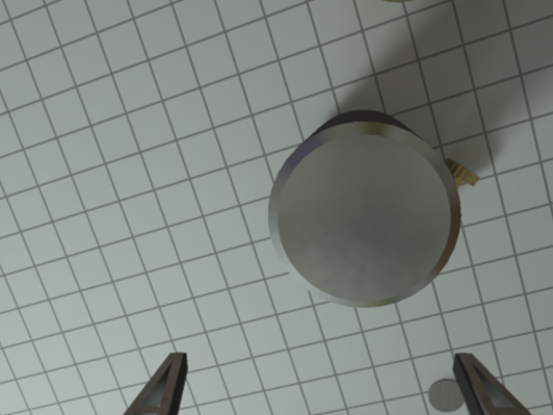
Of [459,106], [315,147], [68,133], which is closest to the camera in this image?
[315,147]

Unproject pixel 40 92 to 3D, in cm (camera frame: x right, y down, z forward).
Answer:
(-13.7, -6.7, 32.5)

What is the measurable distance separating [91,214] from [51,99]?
2.78 inches

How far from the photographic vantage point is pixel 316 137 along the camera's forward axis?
0.19m

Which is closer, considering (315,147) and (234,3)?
(315,147)

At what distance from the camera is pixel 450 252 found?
190mm

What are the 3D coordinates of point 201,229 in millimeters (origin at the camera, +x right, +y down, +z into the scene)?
(-44, 13, 327)

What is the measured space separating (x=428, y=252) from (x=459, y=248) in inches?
5.13

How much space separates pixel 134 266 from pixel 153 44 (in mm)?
131

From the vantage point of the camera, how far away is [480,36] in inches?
11.21

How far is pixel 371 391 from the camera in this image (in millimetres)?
333

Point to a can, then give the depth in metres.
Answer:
(364, 211), 0.188 metres

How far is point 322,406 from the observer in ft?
1.11

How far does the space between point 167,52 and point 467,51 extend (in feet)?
0.52

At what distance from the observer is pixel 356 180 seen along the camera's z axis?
7.33 inches

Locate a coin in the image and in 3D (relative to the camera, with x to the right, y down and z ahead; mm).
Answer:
[445,395], at (99, 110, 324)

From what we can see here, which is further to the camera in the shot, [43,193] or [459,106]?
[43,193]

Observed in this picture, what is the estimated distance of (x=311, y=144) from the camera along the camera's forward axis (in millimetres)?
188

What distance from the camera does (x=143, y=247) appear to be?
335 mm
